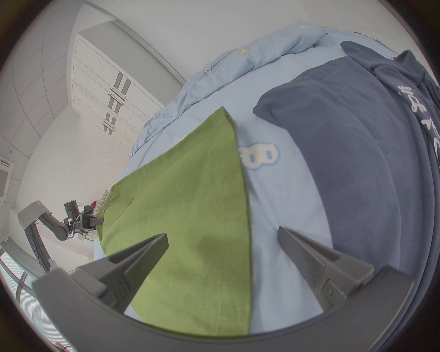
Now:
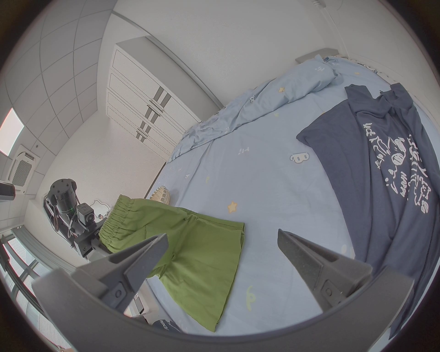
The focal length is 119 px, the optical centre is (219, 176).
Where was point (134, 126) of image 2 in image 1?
[100, 118]
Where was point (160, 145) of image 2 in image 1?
[127, 137]
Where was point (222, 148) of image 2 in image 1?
[164, 139]
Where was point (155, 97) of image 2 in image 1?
[116, 85]
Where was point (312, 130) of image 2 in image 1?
[287, 91]
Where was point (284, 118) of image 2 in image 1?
[242, 86]
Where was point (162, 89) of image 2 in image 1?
[122, 75]
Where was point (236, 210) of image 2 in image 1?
hidden
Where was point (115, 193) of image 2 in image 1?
[89, 192]
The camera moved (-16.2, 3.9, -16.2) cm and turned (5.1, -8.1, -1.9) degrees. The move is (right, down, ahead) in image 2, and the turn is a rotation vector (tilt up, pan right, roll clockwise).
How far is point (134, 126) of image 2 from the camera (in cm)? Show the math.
Match in image 1: (100, 118)
Lens distortion: too large to triangulate
Depth ≈ 180.8 cm
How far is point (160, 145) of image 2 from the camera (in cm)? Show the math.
Match in image 1: (127, 137)
Lens distortion: too large to triangulate
Depth ≈ 210.1 cm
